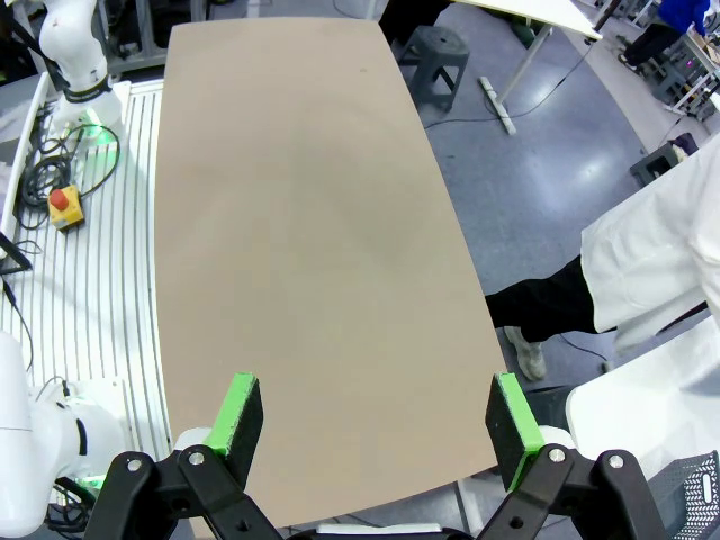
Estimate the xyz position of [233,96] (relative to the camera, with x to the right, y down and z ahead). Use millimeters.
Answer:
(-291, -413, 826)

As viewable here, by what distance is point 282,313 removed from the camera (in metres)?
0.67

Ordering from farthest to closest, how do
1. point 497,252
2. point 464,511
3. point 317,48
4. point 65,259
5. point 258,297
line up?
point 497,252 → point 464,511 → point 317,48 → point 65,259 → point 258,297

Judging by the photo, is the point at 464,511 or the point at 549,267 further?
the point at 549,267

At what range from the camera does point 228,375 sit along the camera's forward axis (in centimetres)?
61.2

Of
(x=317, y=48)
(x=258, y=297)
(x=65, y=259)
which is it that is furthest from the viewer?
(x=317, y=48)

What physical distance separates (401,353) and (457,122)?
194.3cm

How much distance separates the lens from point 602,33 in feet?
11.73

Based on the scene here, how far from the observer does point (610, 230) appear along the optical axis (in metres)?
0.92

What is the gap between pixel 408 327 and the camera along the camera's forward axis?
714 millimetres

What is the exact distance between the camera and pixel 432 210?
823 millimetres

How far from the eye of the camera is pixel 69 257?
2.439 ft

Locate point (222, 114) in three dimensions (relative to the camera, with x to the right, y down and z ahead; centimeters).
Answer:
(-30.5, -35.8, 80.0)

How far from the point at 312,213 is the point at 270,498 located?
1.663 feet

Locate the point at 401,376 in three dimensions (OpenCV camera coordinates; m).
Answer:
(0.066, 0.165, 0.677)

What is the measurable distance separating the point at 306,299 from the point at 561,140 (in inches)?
98.02

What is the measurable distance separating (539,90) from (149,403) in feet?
10.08

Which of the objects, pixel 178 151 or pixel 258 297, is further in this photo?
pixel 178 151

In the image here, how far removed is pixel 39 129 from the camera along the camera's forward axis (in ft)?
2.60

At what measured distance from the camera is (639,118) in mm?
2948

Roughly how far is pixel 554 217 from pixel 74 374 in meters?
2.30

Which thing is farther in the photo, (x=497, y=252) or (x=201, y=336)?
(x=497, y=252)

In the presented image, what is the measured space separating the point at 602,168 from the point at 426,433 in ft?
8.60
